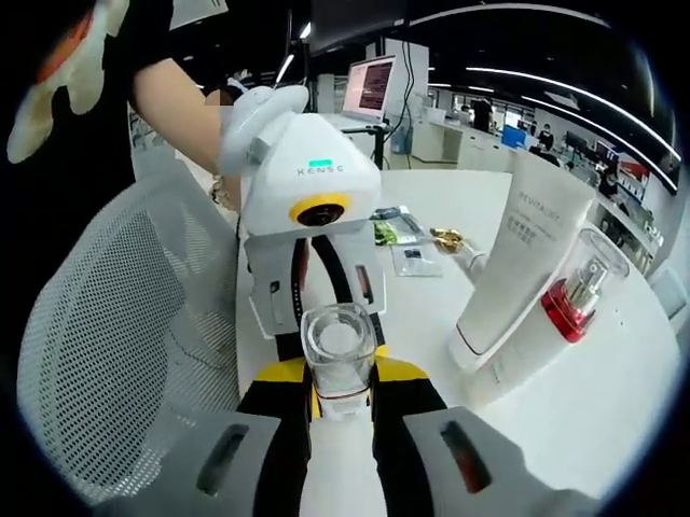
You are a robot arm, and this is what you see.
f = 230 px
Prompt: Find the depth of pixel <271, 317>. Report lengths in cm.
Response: The camera is 13.6 centimetres from pixel <271, 317>.

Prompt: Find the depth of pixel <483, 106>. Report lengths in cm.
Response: That's 289.2 centimetres.

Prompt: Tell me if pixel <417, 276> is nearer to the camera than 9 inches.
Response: No.

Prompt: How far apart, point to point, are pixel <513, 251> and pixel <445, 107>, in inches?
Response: Best guess: 232.3 inches.

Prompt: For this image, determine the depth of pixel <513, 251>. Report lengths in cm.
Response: 11.7 centimetres, roughly.

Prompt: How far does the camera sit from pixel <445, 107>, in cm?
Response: Its depth is about 412.5 centimetres.

